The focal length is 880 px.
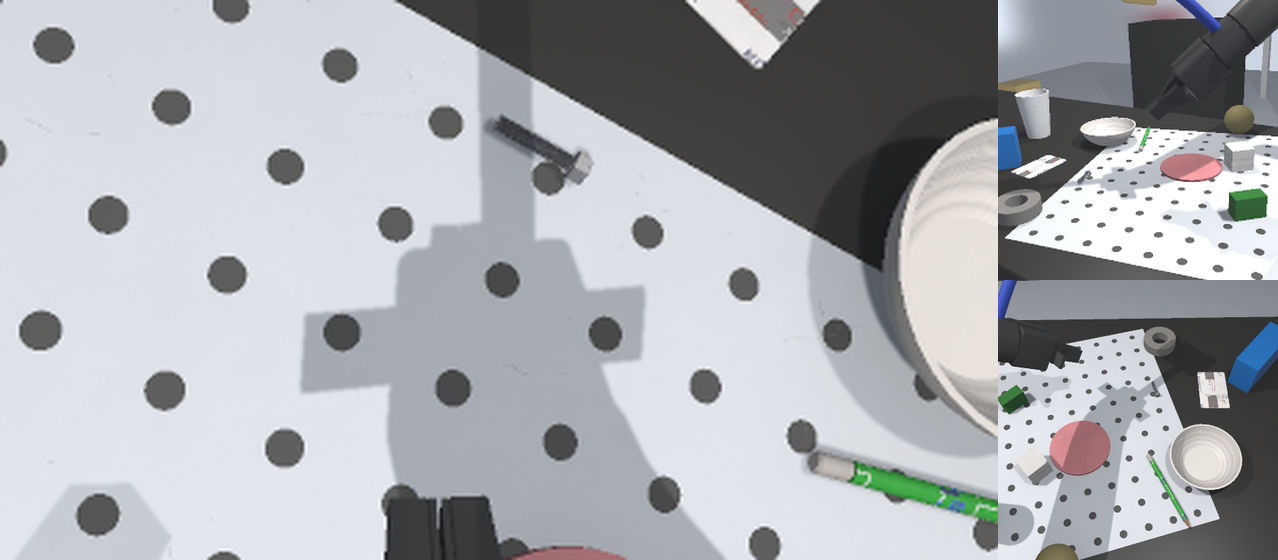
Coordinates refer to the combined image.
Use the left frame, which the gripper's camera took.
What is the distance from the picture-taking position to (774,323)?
31.6 cm

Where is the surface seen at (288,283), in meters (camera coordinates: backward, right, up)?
(-0.267, -0.065, -0.001)

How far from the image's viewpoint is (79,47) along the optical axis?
259 millimetres

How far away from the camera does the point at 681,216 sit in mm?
313

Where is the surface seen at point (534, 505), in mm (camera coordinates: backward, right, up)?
(-278, 11, -72)

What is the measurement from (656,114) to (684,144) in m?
0.01

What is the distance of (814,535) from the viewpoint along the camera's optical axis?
306mm

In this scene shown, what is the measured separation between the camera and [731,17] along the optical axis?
333 millimetres

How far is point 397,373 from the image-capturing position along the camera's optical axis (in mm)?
272

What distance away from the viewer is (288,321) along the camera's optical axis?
0.26 m

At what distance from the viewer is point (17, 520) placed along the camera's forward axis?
0.23 metres
